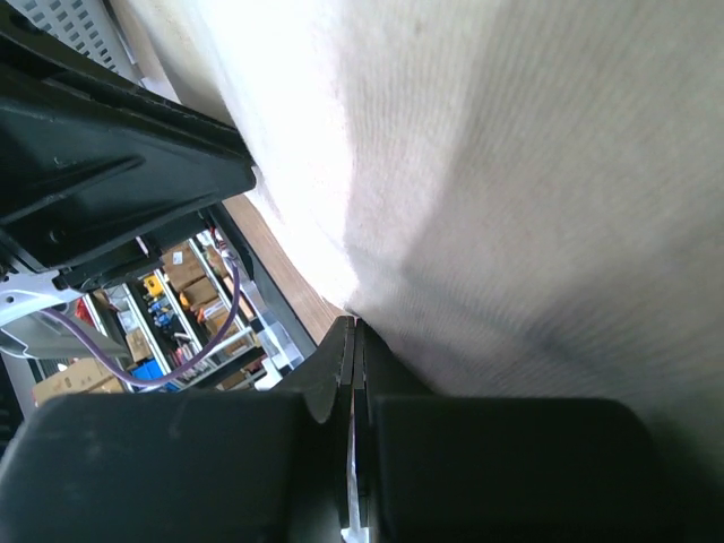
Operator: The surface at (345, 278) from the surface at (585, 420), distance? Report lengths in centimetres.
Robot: Roughly 10.4 centimetres in a straight line.
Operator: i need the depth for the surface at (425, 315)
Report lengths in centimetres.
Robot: That's 9.9 centimetres.
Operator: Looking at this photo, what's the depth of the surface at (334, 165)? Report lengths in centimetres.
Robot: Depth: 9.7 centimetres.
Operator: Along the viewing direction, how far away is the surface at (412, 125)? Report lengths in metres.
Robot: 0.065 metres.
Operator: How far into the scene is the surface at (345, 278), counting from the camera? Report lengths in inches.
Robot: I'd say 5.3 inches.
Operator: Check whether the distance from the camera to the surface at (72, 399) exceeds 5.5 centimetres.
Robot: No
